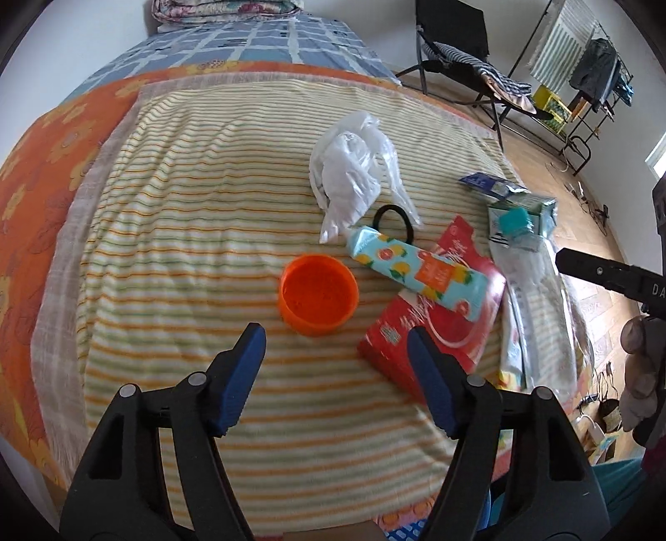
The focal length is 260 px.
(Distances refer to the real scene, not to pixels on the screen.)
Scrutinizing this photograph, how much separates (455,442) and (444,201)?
0.746ft

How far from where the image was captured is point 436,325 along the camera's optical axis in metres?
0.149

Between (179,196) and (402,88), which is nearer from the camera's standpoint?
(179,196)

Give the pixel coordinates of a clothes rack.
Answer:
(583,62)

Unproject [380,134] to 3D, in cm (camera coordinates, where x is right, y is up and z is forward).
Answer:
(3.8, 10.4, 18.8)

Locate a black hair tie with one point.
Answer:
(393, 222)

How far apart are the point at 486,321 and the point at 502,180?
193mm

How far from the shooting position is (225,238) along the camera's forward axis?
16.7cm

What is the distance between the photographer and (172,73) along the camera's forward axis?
11.94 inches

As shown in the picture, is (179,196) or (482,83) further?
(482,83)

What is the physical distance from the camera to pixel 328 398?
0.137m

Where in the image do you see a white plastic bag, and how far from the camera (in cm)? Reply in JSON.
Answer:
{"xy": [349, 175], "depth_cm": 15.8}

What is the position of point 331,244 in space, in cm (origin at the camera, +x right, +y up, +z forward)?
(-0.2, 1.2, 18.7)

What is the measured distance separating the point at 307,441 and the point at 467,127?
20.80 inches

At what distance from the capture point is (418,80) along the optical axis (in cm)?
142.0

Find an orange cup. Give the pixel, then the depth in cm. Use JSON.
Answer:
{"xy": [318, 293], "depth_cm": 15.2}

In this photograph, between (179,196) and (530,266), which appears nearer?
(179,196)

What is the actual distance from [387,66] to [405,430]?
196.9 centimetres

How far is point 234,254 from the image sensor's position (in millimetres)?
163

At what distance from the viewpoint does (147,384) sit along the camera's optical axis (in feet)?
0.360

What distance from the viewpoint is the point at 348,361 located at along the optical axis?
15.0cm

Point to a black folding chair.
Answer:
(453, 37)

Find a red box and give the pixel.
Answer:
(433,328)
